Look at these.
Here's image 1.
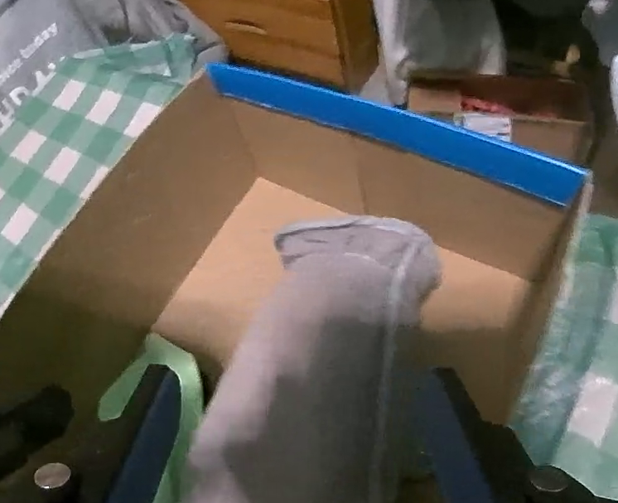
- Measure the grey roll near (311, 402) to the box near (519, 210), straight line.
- 13.7cm
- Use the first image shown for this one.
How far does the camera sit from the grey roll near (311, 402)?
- 21.4cm
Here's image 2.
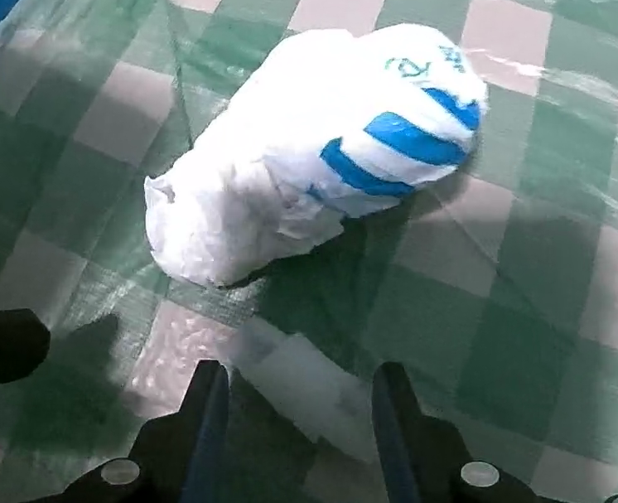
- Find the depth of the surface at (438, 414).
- 13.1cm
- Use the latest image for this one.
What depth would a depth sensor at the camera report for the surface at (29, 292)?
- 14.8cm
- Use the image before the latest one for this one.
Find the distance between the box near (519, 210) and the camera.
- 24.1cm
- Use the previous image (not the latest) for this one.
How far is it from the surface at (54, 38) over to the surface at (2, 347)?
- 44.0cm
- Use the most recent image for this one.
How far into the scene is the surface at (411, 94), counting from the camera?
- 10.2cm
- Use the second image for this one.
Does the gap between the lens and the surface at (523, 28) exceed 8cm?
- yep
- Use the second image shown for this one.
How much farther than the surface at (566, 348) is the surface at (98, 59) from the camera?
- 3.9cm
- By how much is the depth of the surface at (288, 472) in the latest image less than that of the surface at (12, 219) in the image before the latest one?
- 29.1cm
